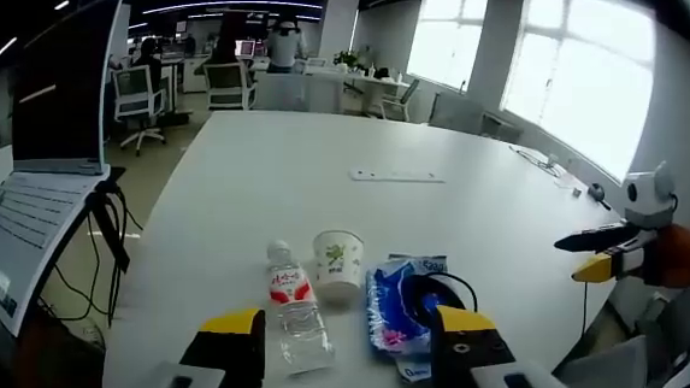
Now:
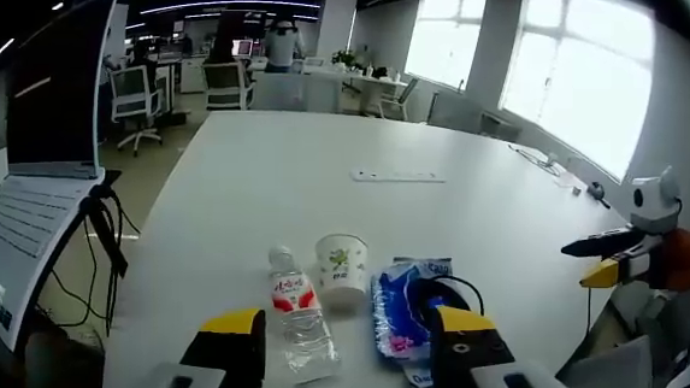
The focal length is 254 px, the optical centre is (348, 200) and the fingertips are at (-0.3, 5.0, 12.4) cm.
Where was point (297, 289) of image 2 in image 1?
[294, 282]
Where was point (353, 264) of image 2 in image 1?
[348, 259]
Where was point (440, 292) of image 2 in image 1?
[434, 289]
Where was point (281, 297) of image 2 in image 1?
[278, 289]
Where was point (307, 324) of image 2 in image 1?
[302, 316]
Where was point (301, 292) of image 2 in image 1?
[297, 285]
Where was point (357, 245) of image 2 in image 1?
[352, 241]
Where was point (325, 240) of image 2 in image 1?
[322, 236]
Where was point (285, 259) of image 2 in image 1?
[283, 254]
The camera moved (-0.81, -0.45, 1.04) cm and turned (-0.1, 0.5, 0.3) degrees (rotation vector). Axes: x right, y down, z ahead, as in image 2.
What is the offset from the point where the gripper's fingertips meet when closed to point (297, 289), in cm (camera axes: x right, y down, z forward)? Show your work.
In image 1: (294, 282)
Lens distortion: small
Corrected for the turn = (294, 282) rotated by (0.1, -0.5, -0.3) degrees = (292, 282)
Disparity in y = 282 − 289 = -7 px, too small to triangulate
Depth ≈ 25.9 cm
Right of the camera ≈ -5.5 cm
Down from the camera ≈ 9.6 cm
Offset = (right, down, depth) − fingertips = (-5.5, 9.6, 25.9) − (-0.3, 5.0, 12.4) = (-5.2, 4.6, 13.5) cm
Between the fingers? no
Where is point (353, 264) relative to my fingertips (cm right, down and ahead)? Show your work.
In image 1: (348, 259)
Lens distortion: small
Corrected for the turn = (348, 259) rotated by (0.1, -0.5, -0.3) degrees = (346, 259)
Disparity in x = 346 − 353 = -7 px, too small to triangulate
Depth ≈ 30.5 cm
Right of the camera ≈ 0.6 cm
Down from the camera ≈ 7.9 cm
Offset = (right, down, depth) − fingertips = (0.6, 7.9, 30.5) − (-0.3, 5.0, 12.4) = (0.9, 2.9, 18.1) cm
Between the fingers? no
